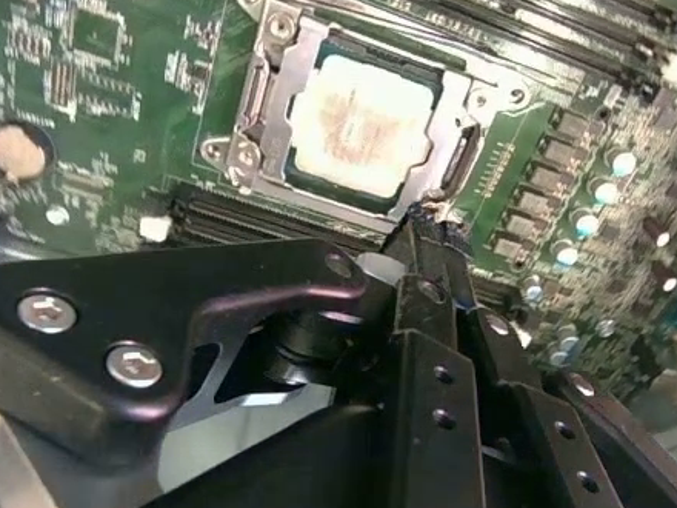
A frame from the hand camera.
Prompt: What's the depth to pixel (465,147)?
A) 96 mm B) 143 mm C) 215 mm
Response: C) 215 mm

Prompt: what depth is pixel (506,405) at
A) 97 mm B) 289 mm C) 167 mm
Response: A) 97 mm

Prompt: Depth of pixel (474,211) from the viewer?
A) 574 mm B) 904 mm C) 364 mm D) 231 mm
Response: D) 231 mm

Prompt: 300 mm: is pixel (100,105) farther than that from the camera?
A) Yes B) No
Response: B) No

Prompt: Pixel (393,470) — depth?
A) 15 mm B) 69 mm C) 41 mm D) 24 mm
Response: B) 69 mm

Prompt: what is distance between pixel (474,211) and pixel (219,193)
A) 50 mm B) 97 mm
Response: B) 97 mm

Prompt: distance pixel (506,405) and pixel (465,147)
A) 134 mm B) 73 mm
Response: A) 134 mm

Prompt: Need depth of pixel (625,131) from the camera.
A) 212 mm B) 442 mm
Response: A) 212 mm

